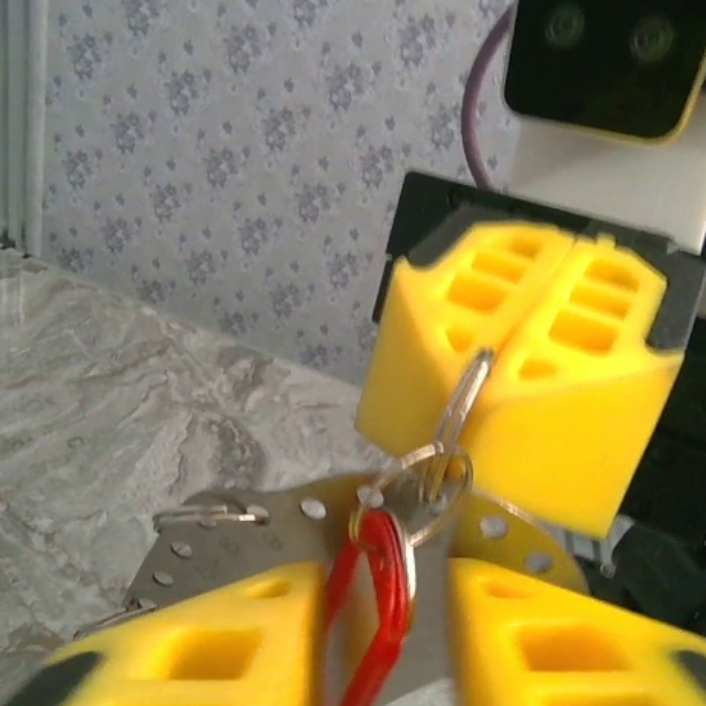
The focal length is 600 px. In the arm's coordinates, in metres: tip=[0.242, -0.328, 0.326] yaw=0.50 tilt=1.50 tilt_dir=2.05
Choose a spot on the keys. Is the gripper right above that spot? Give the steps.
Keys: at (389, 578)
Where the gripper would land: (383, 594)
Offset right in the picture ≈ -0.002 m
Offset up in the picture ≈ -0.006 m (measured in the arm's xy plane; from this camera angle, the point appears above the landing spot)
Picture right, in the arm's axes = (cos(yaw), sin(yaw)) = (cos(0.50), sin(0.50)) = (0.878, 0.479)
Picture up, in the arm's axes = (-sin(yaw), cos(yaw)) = (-0.479, 0.878)
Move = offset right · picture right + offset up · picture up = -0.002 · (0.878, 0.479) + (-0.006) · (-0.479, 0.878) = (0.001, -0.006) m
New position = tip + move = (0.242, -0.328) + (0.001, -0.006) = (0.243, -0.334) m
Length of the move = √(0.001² + (-0.006)²) = 0.006 m
Lined up (within 0.02 m)? 0.006 < 0.02, so yes
